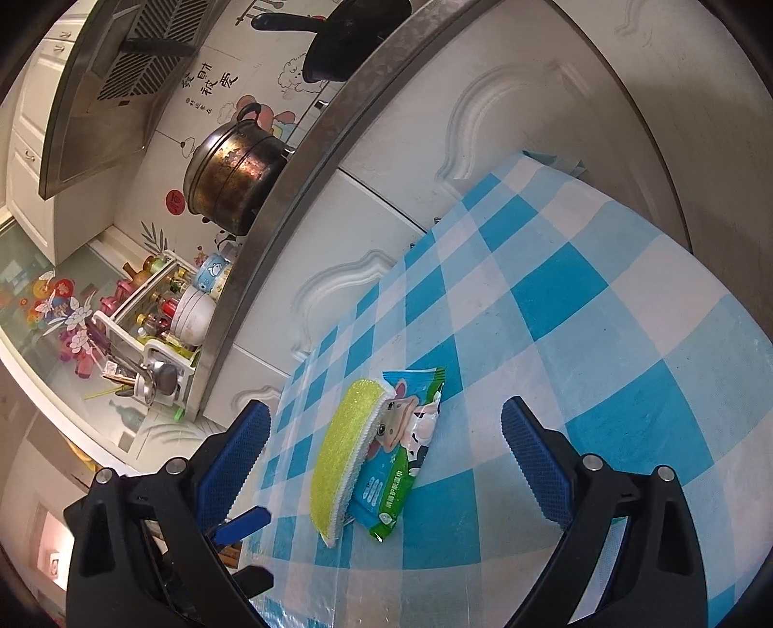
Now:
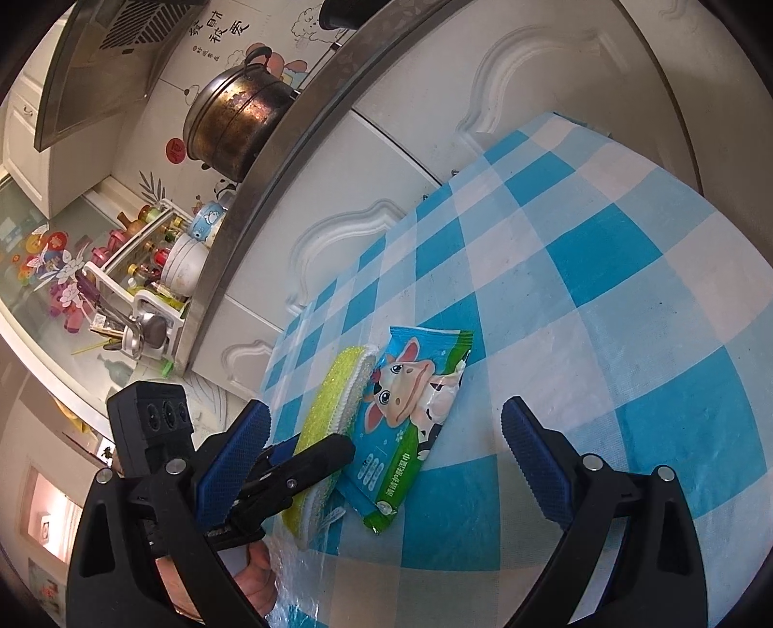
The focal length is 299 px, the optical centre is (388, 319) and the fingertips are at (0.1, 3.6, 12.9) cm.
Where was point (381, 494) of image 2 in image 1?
[382, 507]
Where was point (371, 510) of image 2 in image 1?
[375, 523]
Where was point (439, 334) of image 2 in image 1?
[421, 373]
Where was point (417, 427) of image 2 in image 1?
[406, 449]
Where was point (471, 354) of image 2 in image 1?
[446, 386]
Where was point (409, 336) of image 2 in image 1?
[398, 378]
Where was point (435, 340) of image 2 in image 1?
[418, 379]
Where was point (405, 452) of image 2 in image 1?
[398, 470]
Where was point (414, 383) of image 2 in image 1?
[402, 415]
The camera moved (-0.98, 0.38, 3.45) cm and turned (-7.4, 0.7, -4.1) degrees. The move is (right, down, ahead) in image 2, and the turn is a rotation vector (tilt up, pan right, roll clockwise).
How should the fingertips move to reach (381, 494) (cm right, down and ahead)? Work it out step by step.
In image 1: (382, 507)
Lens distortion: too large to triangulate
Depth by eye ≈ 13.4 cm
Right of the camera ≈ -0.3 cm
Down from the camera ≈ 8.9 cm
From the fingertips = (right, down, depth) − fingertips = (-0.3, 8.9, 13.4) − (0.1, 3.6, 12.9) = (-0.4, 5.3, 0.5) cm
Between the fingers? no
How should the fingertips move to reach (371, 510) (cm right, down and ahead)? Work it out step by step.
In image 1: (375, 523)
Lens distortion: too large to triangulate
Depth by eye ≈ 13.4 cm
Right of the camera ≈ -0.9 cm
Down from the camera ≈ 10.1 cm
From the fingertips = (right, down, depth) − fingertips = (-0.9, 10.1, 13.4) − (0.1, 3.6, 12.9) = (-1.0, 6.5, 0.5) cm
Between the fingers? no
